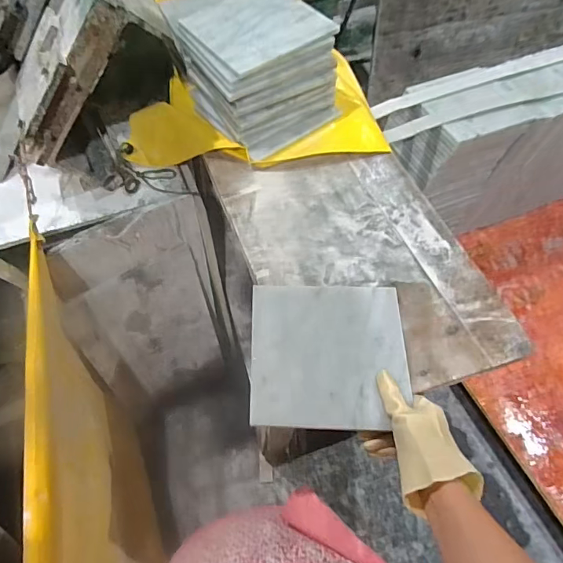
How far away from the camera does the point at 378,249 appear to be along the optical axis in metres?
0.697

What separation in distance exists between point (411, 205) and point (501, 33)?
1252 millimetres

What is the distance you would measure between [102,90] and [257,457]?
3.341 feet

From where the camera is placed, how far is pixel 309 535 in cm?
59.7

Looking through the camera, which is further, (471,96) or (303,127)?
(471,96)

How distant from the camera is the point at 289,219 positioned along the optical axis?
728 mm

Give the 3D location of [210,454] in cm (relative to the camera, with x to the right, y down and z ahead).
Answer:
(-21.1, 51.3, 125.5)

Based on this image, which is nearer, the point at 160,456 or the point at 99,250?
the point at 99,250

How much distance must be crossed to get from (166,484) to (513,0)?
184.7 cm

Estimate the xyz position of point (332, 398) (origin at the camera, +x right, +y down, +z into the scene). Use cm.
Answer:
(6.2, 14.9, 56.0)

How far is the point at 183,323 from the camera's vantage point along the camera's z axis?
1.055 metres

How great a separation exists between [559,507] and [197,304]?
3.035ft

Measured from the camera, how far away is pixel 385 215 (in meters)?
0.731

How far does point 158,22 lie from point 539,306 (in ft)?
3.842

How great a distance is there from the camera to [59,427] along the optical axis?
70.3 centimetres

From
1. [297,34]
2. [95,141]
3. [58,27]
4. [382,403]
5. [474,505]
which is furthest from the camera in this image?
[95,141]

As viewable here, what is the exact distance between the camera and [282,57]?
75.3cm

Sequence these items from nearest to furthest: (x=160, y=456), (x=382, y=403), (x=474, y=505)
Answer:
(x=474, y=505) → (x=382, y=403) → (x=160, y=456)

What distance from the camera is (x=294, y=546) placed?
0.582m

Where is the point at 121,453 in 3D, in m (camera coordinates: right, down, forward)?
(-0.396, 0.426, 1.018)

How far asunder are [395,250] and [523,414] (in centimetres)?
69.1

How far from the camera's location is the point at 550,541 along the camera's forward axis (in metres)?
1.198

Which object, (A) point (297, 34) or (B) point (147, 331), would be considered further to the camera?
(B) point (147, 331)
